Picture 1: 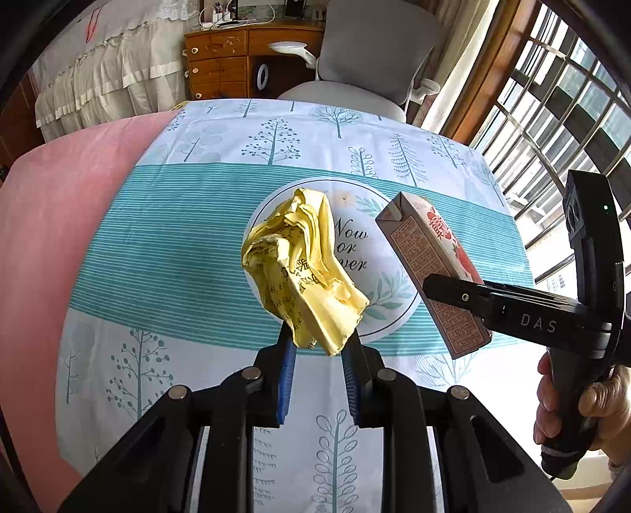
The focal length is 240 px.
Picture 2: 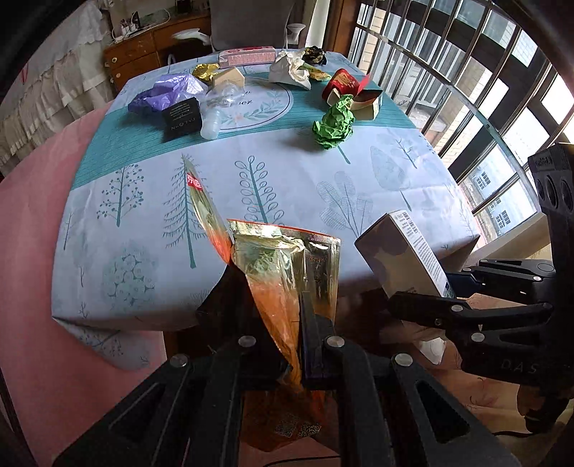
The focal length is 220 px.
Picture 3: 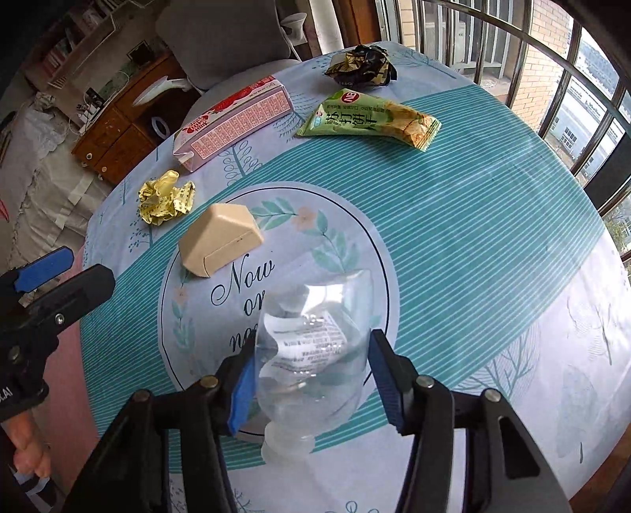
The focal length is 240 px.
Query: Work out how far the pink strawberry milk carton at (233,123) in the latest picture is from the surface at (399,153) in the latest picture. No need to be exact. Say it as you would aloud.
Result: Seventeen centimetres
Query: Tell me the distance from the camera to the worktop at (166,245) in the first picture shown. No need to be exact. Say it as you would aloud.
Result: Twenty-three centimetres
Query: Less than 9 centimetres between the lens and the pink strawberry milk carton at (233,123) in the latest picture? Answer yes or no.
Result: No
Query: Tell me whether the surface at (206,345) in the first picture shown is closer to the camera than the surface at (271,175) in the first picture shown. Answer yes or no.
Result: Yes
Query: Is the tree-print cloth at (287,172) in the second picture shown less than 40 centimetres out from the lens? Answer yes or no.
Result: Yes
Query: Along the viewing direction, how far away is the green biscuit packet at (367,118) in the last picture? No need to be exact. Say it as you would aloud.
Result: Nineteen centimetres
